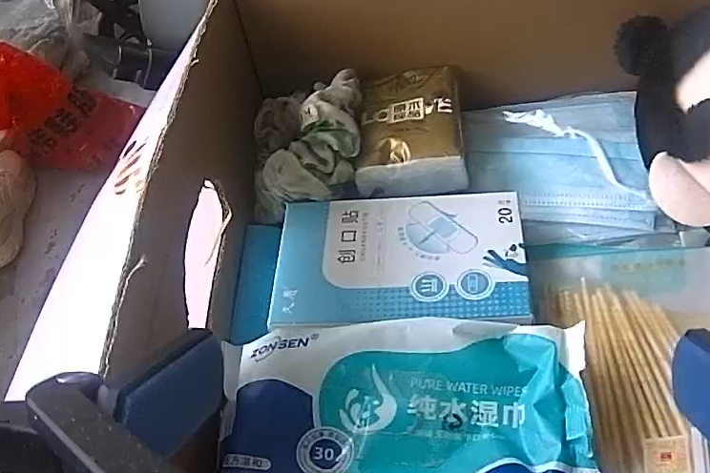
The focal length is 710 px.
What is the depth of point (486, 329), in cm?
27.4
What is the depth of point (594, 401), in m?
0.270
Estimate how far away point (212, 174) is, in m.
0.341
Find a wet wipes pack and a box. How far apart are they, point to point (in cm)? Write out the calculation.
Wet wipes pack: pixel (396, 421), depth ≈ 24.9 cm
Box: pixel (354, 261), depth ≈ 31.5 cm
Gap across the image ≈ 5.5 cm
Depth gap = 31.5 - 24.9 = 6.6 cm
Total distance = √(gap across the image² + depth gap²) = √(5.5² + 6.6²) = 8.6 cm
